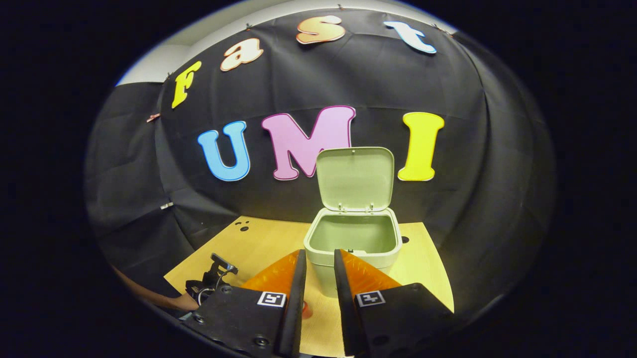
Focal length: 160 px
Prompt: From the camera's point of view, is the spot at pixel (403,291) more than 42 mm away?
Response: Yes

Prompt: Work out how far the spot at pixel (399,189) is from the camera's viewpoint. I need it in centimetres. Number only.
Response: 57.2

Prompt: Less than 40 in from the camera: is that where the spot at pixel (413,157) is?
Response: Yes

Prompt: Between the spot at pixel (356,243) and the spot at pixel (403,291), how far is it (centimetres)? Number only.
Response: 44.7

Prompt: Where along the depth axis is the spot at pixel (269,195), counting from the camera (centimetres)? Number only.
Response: 73.8

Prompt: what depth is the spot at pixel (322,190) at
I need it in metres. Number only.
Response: 0.418

